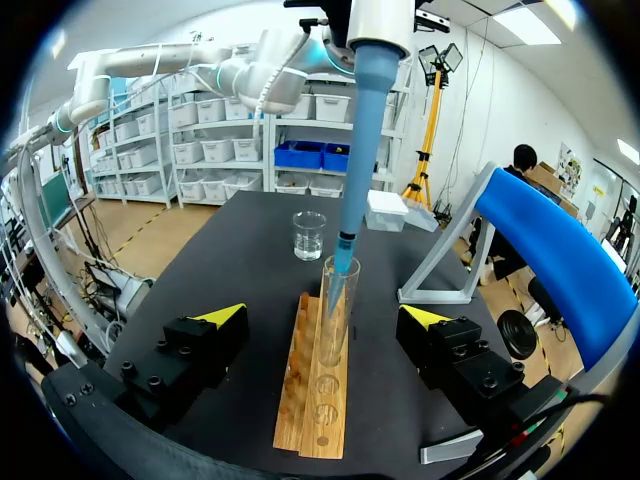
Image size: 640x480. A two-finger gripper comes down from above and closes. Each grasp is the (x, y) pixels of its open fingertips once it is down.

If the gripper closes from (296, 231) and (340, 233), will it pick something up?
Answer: No

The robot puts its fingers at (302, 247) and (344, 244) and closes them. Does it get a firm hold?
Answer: No

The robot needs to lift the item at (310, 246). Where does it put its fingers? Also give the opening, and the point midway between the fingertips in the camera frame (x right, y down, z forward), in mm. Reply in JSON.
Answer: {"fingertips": [[287, 231], [329, 233]], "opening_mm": 85, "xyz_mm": [-31, -3, 427]}

